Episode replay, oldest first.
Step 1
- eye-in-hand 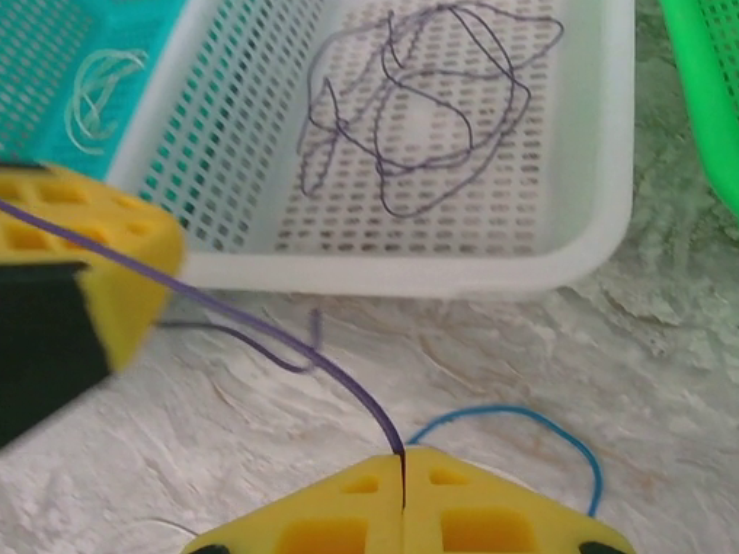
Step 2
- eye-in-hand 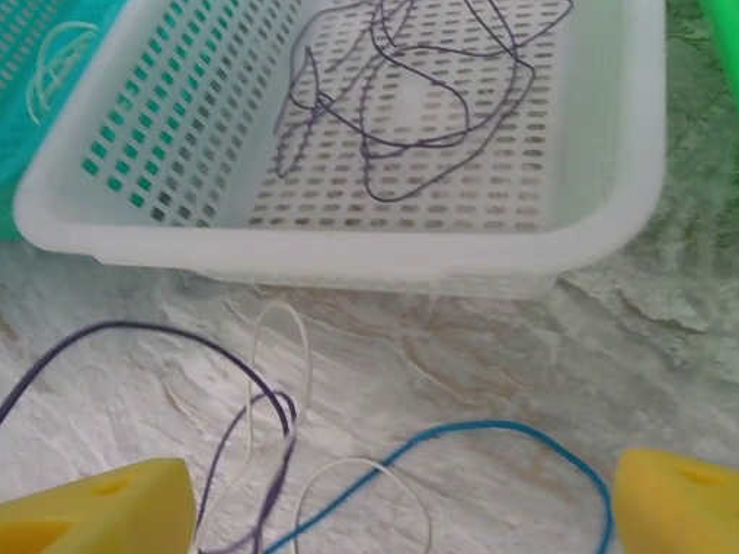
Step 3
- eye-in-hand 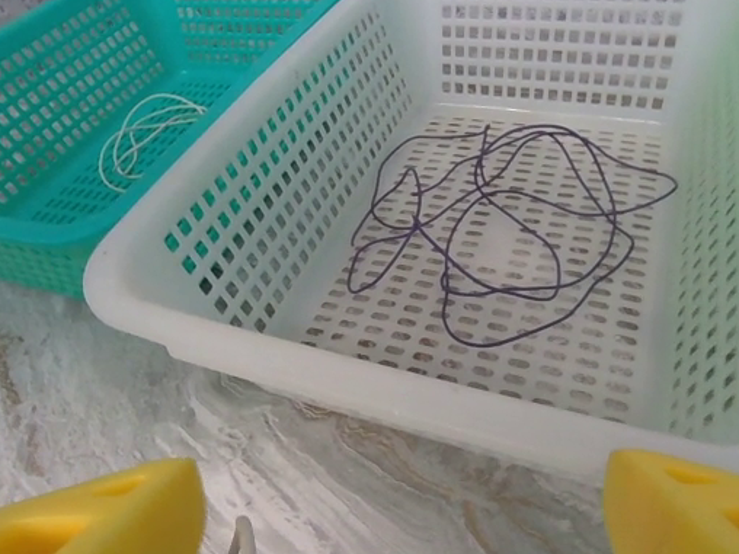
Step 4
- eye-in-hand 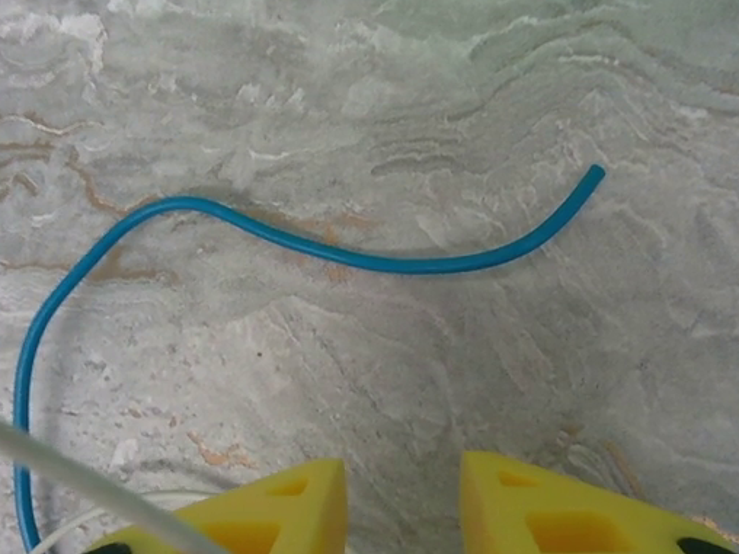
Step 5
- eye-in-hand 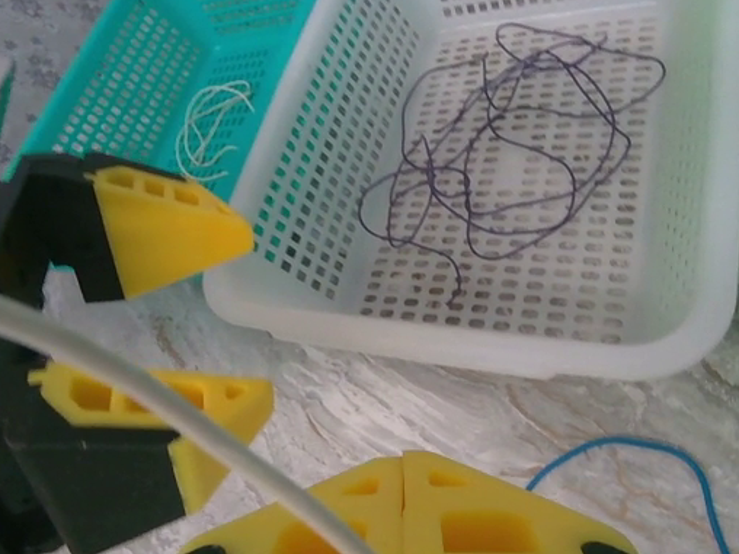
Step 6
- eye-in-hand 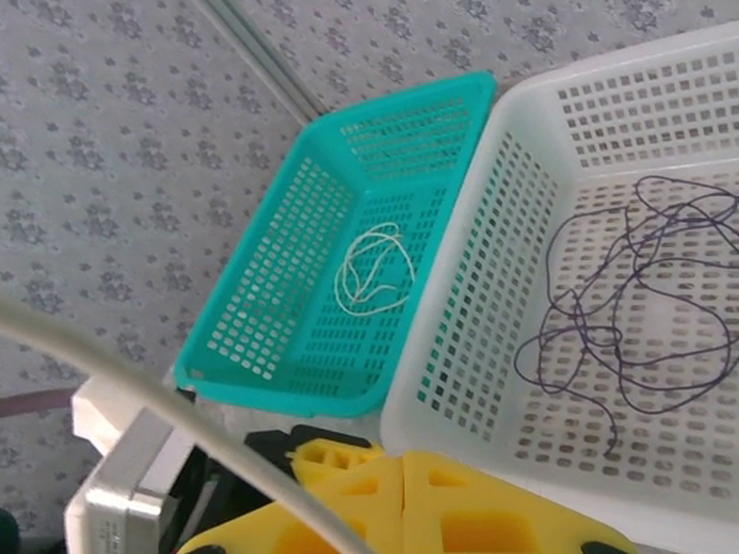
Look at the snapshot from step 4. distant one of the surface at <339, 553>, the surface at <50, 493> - The surface at <50, 493>
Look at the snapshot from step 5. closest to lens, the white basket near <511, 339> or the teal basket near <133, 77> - The white basket
